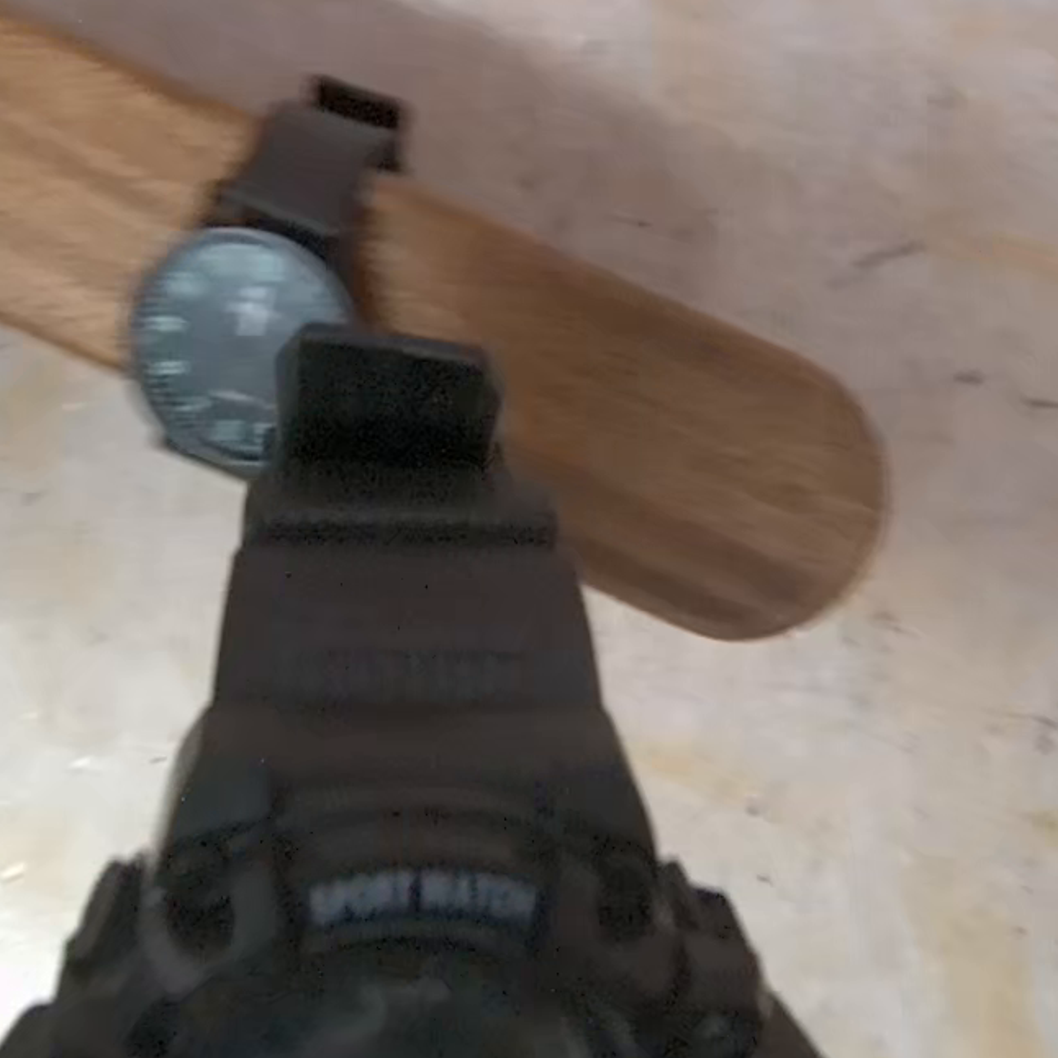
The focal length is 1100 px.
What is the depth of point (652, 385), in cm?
18.6
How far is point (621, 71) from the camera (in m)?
0.279
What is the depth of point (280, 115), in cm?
18.8
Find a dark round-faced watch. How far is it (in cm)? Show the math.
Location: (251, 279)
Endpoints: (204, 224), (355, 320)
Size in pixels = sqrt((355 - 204)^2 + (320 - 224)^2) = 179 px
True size: about 2.8 cm
Distance from the camera = focal length * true size / size in pixels = 1100 * 2.8 / 179 = 17.2 cm
